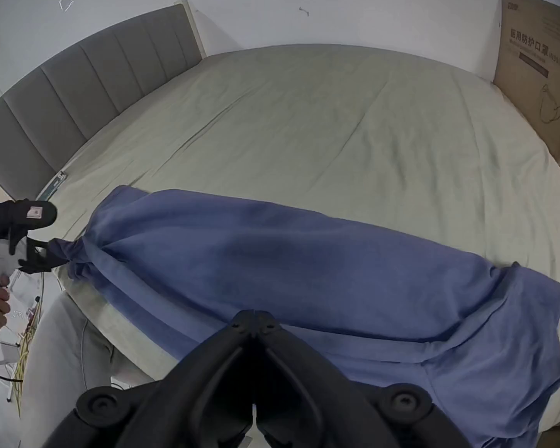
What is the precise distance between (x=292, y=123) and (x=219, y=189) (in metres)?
0.18

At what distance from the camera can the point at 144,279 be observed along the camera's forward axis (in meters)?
0.20

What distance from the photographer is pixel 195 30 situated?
2.662 feet

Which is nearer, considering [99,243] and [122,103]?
[99,243]

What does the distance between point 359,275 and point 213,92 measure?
57.5 cm

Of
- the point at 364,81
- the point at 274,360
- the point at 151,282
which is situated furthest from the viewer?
the point at 364,81

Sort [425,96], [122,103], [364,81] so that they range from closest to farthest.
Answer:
[425,96] < [364,81] < [122,103]

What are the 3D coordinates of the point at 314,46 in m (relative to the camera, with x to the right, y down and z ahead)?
(0.177, -0.756, 0.739)

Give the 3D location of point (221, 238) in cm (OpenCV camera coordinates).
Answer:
(-5.7, 1.5, 20.9)

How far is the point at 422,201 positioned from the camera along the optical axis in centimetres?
23.1

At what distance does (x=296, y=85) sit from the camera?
0.46 meters

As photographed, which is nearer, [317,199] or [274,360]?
[274,360]

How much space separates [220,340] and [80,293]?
0.920 feet

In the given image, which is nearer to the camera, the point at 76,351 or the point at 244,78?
the point at 76,351

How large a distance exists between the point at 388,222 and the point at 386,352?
0.13m

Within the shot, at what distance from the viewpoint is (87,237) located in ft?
0.76

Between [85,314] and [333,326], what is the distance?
289 millimetres

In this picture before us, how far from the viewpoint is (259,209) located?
22.9 cm

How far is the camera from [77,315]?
7.87 inches

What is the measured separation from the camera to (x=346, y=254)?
0.18 meters

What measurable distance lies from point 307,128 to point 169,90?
2.033 ft

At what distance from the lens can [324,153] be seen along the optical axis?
0.30 metres

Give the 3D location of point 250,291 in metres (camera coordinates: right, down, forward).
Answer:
(-0.025, 0.059, 0.185)
